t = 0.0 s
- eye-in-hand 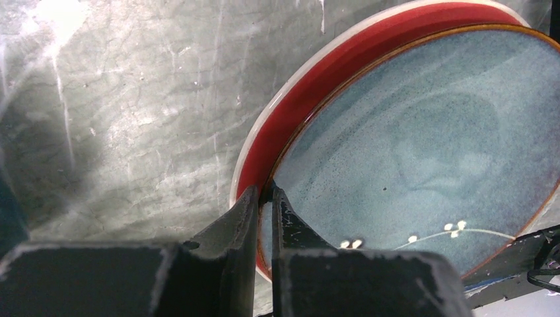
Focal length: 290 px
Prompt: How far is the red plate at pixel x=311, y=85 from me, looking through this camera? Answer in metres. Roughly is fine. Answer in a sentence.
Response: In camera coordinates, the red plate at pixel x=311, y=85 has a depth of 0.13 metres.

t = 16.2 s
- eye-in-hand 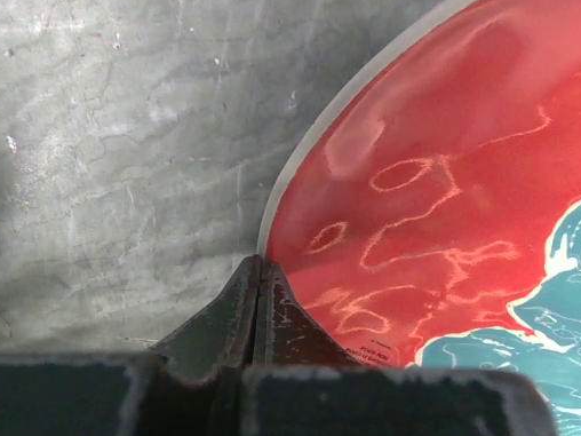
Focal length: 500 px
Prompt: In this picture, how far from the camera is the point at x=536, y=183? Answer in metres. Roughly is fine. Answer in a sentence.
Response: The distance between the camera and the point at x=536, y=183 comes out to 0.14 metres.

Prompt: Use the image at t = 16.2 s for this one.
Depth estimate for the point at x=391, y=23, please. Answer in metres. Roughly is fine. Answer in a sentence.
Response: The depth of the point at x=391, y=23 is 0.13 metres.

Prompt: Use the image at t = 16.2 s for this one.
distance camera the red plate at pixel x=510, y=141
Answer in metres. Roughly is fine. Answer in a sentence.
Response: The distance between the lens and the red plate at pixel x=510, y=141 is 0.13 metres.

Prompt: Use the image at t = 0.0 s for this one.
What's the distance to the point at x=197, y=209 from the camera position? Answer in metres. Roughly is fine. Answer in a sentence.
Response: The point at x=197, y=209 lies at roughly 0.18 metres from the camera.

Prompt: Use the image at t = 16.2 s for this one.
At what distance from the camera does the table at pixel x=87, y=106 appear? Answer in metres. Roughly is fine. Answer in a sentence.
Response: The photo places the table at pixel x=87, y=106 at a depth of 0.13 metres.

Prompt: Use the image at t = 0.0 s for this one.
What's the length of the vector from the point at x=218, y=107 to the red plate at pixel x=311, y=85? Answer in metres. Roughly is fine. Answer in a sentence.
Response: The actual distance between the point at x=218, y=107 and the red plate at pixel x=311, y=85 is close to 0.05 metres.

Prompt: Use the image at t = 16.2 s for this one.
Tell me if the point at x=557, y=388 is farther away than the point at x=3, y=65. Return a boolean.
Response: true

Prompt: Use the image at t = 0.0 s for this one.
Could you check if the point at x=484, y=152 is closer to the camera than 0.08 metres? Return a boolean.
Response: false

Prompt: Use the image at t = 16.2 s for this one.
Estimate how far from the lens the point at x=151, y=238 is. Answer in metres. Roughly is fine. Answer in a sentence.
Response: From the lens, the point at x=151, y=238 is about 0.15 metres away.

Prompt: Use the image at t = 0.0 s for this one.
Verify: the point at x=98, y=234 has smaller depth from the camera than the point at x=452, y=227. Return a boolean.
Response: true

